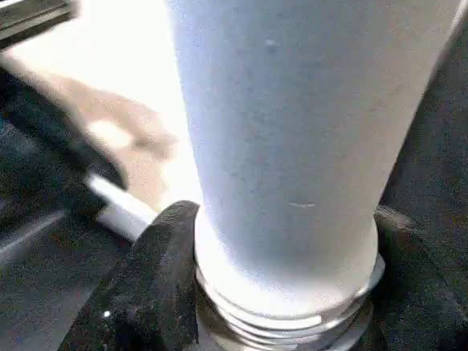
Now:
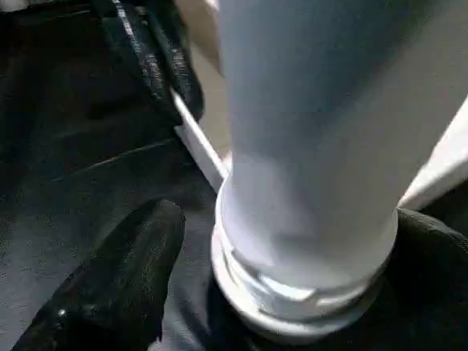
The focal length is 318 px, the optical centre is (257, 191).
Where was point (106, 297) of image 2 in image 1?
on the gripper
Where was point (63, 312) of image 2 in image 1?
on the gripper
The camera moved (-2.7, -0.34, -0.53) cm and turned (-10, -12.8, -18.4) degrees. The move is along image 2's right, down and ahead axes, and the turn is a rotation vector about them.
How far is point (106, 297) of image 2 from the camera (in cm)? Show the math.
In image 1: it moves with the camera, so can't triangulate
Depth ≈ 6.7 cm
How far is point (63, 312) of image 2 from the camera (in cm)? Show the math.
In image 1: it moves with the camera, so can't triangulate
Depth ≈ 6.3 cm
